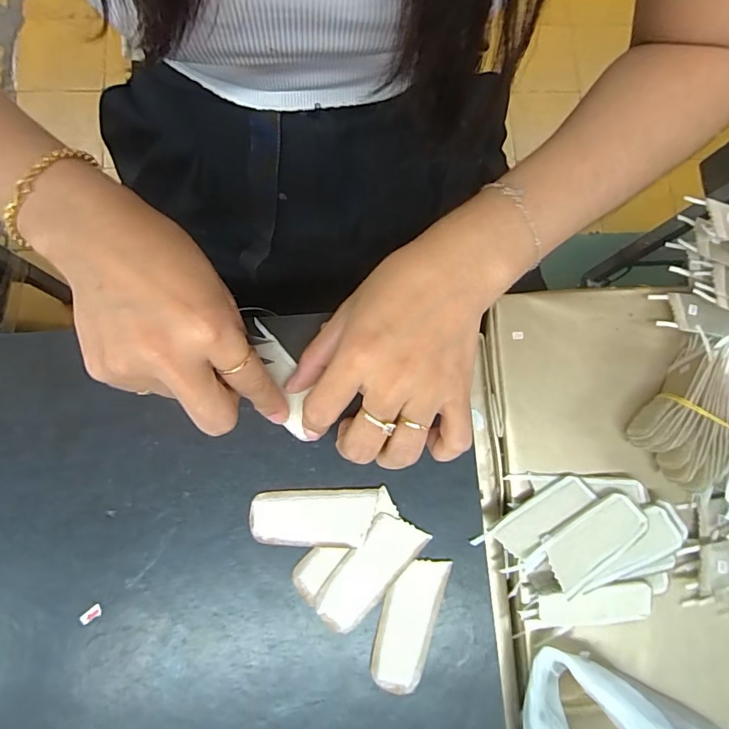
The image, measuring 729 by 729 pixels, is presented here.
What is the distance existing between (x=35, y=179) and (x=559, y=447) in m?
0.329

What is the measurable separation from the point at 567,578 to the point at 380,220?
284mm

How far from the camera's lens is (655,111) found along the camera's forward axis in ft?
0.814

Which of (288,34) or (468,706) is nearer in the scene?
(288,34)

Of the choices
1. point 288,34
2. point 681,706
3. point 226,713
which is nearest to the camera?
point 288,34

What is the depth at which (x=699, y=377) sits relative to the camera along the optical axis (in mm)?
288

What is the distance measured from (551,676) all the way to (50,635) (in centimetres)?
28.1

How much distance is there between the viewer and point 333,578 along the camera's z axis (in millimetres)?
262

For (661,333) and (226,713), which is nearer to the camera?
(226,713)

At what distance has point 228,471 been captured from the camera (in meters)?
0.269

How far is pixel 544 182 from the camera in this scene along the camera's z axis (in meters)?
0.245

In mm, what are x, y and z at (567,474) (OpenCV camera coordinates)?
(133, 72, 302)

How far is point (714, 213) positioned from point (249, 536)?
352mm

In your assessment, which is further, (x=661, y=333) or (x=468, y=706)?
(x=661, y=333)

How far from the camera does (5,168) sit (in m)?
0.215

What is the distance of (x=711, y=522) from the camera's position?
0.971ft

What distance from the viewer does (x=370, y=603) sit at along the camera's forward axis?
10.26 inches

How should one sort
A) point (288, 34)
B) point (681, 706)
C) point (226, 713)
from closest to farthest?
point (288, 34)
point (226, 713)
point (681, 706)

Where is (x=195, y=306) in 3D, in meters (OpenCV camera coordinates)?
(-0.077, -0.027, 0.210)

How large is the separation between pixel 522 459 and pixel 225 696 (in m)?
0.223

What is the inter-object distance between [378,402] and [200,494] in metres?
0.123

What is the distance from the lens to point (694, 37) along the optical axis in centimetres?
24.7

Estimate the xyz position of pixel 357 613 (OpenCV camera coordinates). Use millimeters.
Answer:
(-4, 140, 259)
